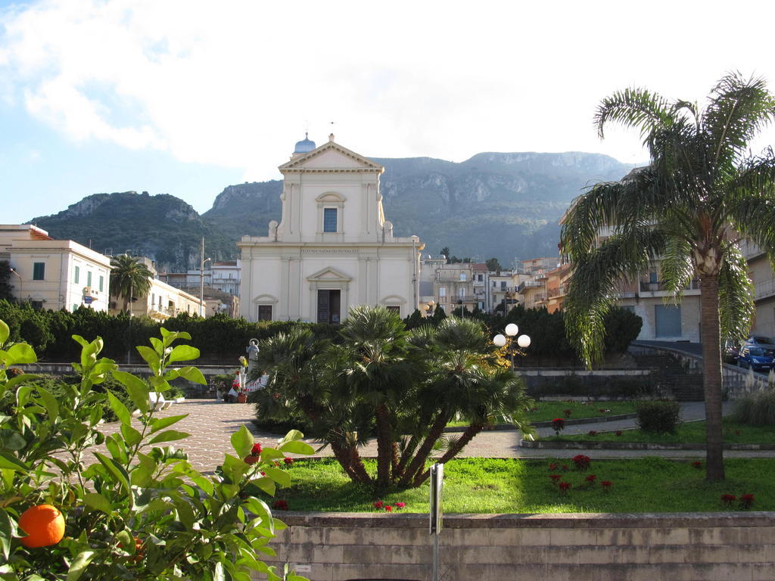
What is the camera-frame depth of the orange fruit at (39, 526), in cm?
249.4
